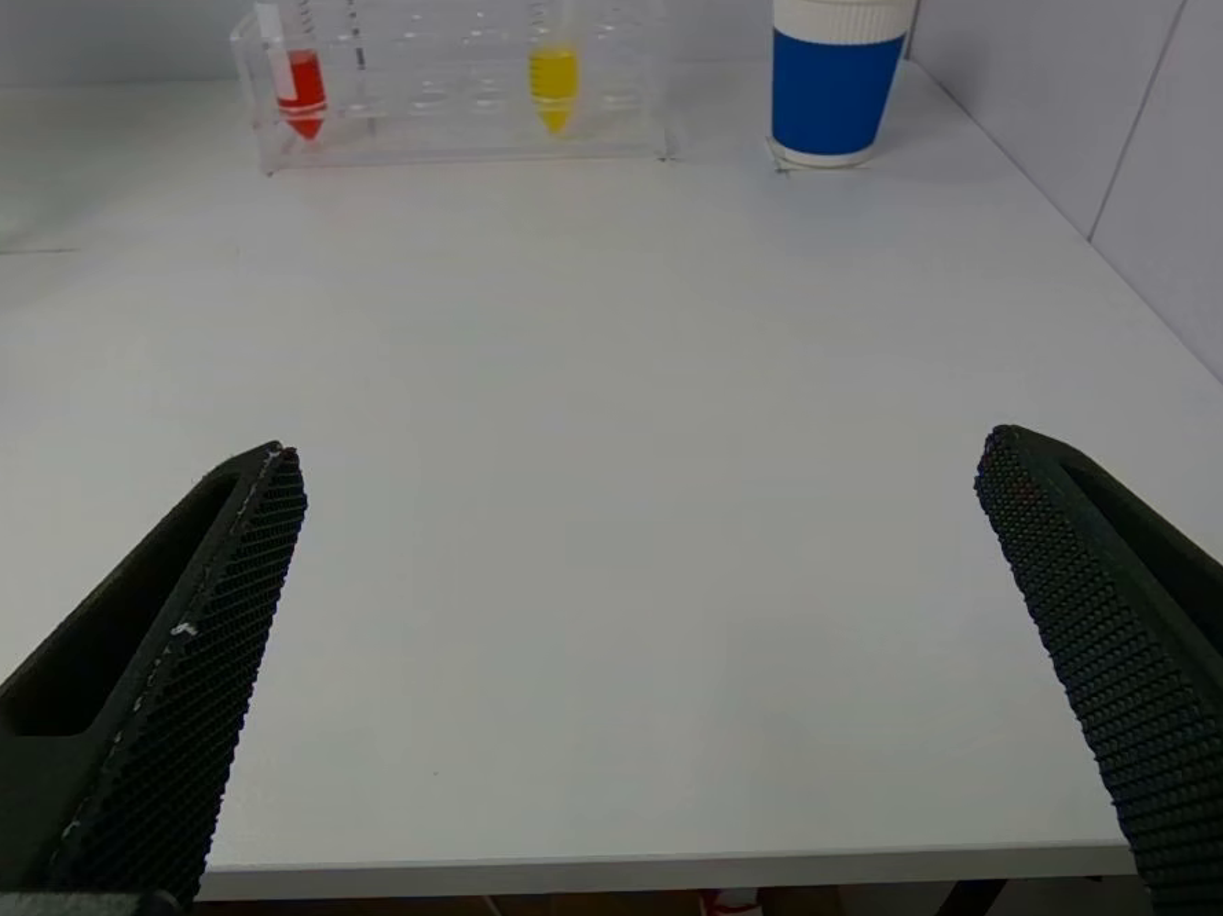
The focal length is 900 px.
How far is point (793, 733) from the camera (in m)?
0.237
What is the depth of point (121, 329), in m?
0.393
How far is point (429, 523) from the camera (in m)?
0.299
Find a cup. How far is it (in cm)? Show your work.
Pixel: (831, 125)
Opposite edges: (773, 78), (891, 81)
Size in the image = sqrt((891 - 773)**2 + (81 - 78)**2) = 118 px
Real size ~ 6.1 cm
Distance = focal length * real size / size in the image = 900 * 6.1 / 118 = 46.5 cm
